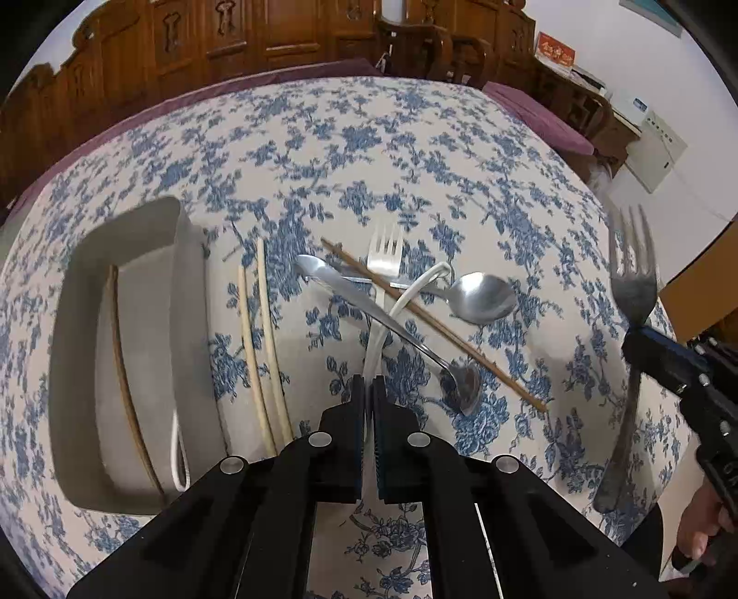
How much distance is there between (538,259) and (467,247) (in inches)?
3.15

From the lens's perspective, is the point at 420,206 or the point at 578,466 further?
the point at 420,206

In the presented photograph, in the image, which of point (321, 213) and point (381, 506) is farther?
point (321, 213)

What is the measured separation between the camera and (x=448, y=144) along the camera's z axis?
1.025 ft

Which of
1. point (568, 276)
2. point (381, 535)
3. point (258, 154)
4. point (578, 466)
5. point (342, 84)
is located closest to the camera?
point (381, 535)

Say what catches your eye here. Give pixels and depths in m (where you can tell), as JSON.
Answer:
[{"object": "white looped utensil", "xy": [415, 290], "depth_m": 0.200}, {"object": "brown chopstick", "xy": [121, 370]}, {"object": "grey tray", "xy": [185, 286], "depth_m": 0.148}, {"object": "pale fork", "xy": [385, 258], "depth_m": 0.214}, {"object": "short spoon", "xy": [485, 300], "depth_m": 0.189}, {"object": "long spoon", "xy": [392, 327], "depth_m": 0.183}]

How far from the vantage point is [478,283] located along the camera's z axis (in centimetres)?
19.4

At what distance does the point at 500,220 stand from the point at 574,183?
0.244 meters

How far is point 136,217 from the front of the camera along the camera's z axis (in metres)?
0.160

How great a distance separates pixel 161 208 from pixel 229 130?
0.724 ft

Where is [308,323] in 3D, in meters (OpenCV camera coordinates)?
(-0.040, 0.006, 0.186)

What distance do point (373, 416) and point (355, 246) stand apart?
0.151 m

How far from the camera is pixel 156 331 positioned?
6.60 inches

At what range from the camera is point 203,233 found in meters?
0.212

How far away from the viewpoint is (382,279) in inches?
8.01

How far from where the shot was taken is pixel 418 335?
0.621ft

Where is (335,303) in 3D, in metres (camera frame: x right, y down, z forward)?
(-0.023, -0.007, 0.194)

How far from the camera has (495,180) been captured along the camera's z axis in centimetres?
28.6
